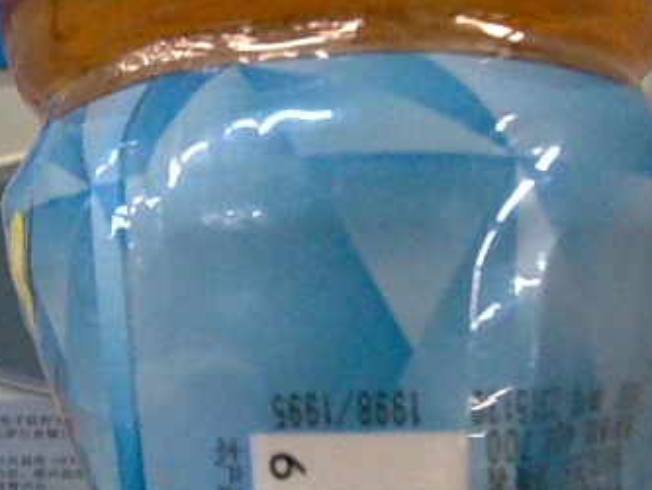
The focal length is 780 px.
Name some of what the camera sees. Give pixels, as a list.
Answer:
- drink (347, 316)

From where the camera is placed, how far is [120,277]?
0.205ft

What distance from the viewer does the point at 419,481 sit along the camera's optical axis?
60 mm

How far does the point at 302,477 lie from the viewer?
0.060m

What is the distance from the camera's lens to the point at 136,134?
6.4 centimetres

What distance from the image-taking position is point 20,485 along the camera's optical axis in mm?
264

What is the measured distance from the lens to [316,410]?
60 mm

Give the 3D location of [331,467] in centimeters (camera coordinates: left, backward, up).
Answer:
(0.0, -6.0, -1.7)

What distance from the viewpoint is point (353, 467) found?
60 millimetres

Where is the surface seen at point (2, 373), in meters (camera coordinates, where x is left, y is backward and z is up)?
(0.109, -0.252, -0.043)

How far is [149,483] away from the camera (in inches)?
2.42
